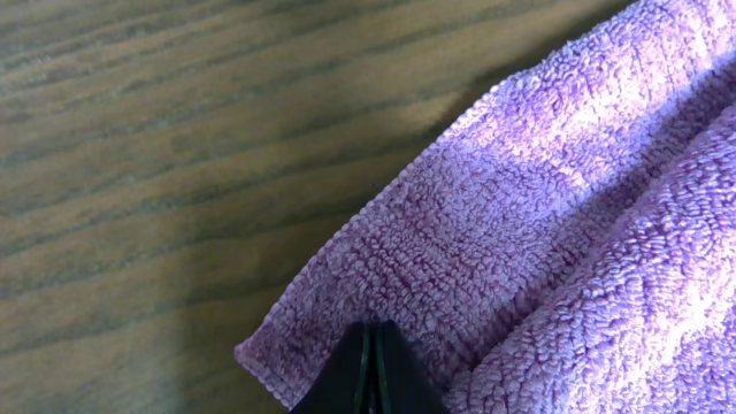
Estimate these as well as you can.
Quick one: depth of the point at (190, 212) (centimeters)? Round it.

10 cm

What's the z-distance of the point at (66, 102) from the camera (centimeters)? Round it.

10 cm

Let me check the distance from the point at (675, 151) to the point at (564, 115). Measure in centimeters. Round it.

3 cm

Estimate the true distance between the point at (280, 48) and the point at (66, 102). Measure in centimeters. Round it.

6 cm

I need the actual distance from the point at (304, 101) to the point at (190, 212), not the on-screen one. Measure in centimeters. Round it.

4 cm

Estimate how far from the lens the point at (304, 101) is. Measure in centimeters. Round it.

10 cm

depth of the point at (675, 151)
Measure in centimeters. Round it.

10 cm

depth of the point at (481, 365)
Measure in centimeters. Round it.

9 cm

